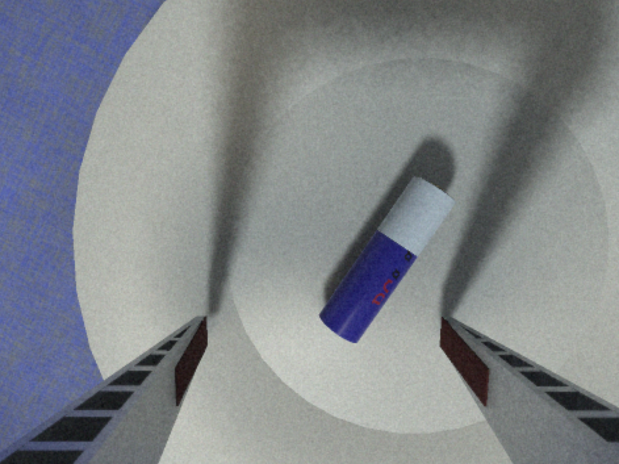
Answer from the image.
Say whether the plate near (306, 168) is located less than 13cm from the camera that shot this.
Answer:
No.
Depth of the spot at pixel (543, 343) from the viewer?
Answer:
17.8cm.
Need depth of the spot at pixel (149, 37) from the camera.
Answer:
15.4cm.
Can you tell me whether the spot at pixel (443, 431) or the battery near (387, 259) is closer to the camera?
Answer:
The battery near (387, 259).
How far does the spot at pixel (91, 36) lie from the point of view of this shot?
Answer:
17.1cm.
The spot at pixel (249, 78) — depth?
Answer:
16.3cm.
